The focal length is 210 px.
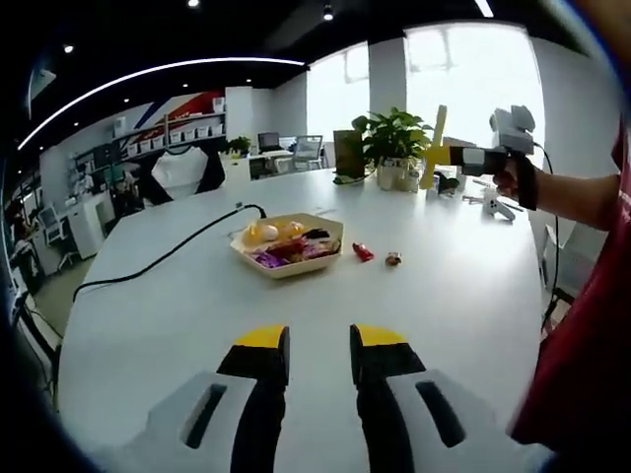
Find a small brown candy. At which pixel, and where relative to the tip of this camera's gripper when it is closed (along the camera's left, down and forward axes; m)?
(393, 259), offset (-0.126, -0.007, 0.215)

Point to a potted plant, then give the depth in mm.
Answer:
[394,138], 759 mm

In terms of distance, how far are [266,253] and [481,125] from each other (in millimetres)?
2460

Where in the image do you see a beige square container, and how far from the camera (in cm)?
[333,233], 41.1 cm

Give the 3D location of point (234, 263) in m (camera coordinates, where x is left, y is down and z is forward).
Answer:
(0.158, 0.053, 0.349)

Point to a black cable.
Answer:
(168, 254)

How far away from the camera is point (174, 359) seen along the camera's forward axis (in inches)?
6.37

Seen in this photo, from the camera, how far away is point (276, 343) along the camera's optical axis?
0.284ft

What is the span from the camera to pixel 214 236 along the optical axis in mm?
448

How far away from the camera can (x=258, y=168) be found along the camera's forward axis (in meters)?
3.537

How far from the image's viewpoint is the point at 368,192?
2.528 ft

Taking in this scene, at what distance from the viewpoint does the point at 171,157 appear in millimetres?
805

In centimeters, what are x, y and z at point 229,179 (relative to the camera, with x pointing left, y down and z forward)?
(121.1, -71.2, 246.4)

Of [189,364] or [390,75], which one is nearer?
[189,364]

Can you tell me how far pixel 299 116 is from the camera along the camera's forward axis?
3.904 meters

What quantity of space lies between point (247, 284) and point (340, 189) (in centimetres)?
60.0

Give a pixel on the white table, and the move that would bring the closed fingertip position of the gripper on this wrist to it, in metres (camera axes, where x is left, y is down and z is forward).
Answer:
[444,296], offset (-0.185, 0.042, 0.136)

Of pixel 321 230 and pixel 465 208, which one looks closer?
pixel 321 230

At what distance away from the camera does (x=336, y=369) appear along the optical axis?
17.7 centimetres

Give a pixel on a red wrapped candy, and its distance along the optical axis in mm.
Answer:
(363, 252), 360 mm

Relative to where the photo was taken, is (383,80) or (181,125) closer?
(383,80)

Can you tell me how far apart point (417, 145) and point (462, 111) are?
1709 millimetres

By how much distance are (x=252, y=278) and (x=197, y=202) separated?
600 millimetres
